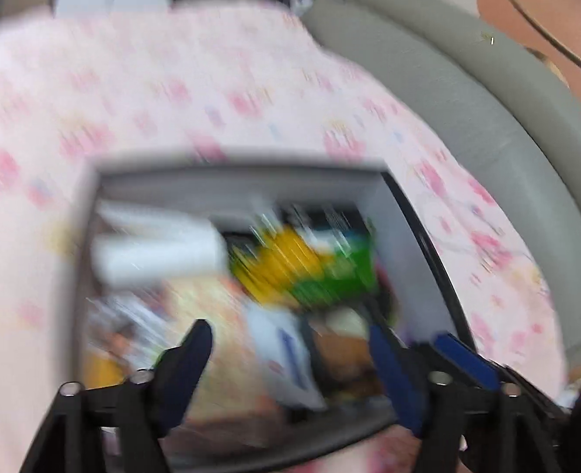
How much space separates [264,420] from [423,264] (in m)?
0.193

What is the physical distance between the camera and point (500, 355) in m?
0.287

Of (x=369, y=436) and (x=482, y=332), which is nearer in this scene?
(x=369, y=436)

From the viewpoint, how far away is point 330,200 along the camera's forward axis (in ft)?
1.007

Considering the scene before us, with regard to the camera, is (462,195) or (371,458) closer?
(371,458)

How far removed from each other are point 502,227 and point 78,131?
2.446 ft

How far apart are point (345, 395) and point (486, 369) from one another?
0.357 ft

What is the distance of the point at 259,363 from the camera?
0.167 meters

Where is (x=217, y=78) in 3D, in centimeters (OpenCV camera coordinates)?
(-15.0, -33.2, 47.4)

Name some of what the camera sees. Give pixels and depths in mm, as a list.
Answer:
- corn packet [302, 262]: 193 mm
- storage box [415, 240]: 242 mm

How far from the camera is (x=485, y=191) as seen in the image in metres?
0.448

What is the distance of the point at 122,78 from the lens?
0.384 m

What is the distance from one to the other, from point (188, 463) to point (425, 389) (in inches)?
5.08

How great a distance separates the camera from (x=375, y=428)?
4.98 inches

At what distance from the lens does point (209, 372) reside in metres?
0.145

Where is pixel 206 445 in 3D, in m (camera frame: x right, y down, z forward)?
(-0.048, 0.118, 0.113)

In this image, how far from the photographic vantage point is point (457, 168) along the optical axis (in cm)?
47.9
